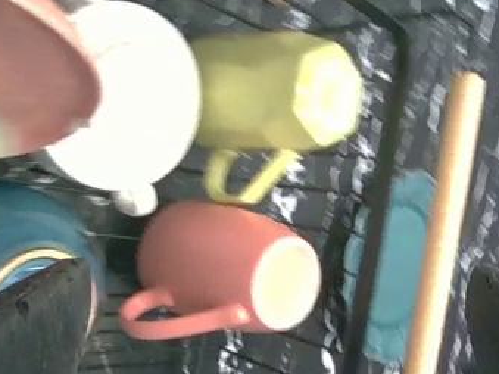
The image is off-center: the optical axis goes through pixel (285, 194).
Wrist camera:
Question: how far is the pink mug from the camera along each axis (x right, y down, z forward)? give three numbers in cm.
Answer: (-3.3, 4.5, 38.0)

